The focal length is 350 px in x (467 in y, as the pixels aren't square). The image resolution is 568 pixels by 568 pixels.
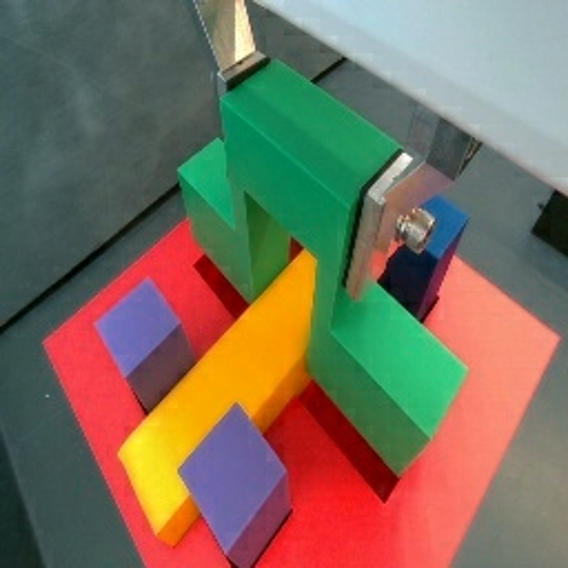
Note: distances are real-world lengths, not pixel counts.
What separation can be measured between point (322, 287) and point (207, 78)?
29.0cm

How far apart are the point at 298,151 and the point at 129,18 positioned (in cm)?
29.5

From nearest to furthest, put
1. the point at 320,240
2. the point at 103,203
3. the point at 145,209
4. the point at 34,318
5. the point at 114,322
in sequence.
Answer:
the point at 320,240 < the point at 114,322 < the point at 34,318 < the point at 103,203 < the point at 145,209

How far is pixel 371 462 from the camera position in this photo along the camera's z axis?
192 millimetres

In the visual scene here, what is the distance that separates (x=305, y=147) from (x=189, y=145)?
0.265 metres

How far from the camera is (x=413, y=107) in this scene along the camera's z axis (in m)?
0.406

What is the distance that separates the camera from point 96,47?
0.315 meters

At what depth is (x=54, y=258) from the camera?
30.5cm

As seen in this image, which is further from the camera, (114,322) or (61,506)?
(61,506)

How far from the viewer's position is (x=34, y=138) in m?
0.295

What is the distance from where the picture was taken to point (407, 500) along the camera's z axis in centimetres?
17.2

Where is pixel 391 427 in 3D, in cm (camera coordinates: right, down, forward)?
(5.1, 4.7, 15.5)

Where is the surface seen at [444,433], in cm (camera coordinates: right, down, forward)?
(9.0, 5.9, 18.5)

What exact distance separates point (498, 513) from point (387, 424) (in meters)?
0.120

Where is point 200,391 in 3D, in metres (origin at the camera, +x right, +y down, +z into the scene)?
(-0.038, 0.039, 0.173)

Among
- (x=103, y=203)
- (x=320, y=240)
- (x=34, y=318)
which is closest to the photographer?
(x=320, y=240)

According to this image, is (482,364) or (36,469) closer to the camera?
(482,364)

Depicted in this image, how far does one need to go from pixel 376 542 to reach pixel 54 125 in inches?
13.47

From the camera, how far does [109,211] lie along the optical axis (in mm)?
325

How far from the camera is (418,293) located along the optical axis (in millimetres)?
188

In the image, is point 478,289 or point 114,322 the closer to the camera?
point 114,322

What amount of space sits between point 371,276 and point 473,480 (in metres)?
0.109

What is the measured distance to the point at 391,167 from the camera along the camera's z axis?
0.388ft
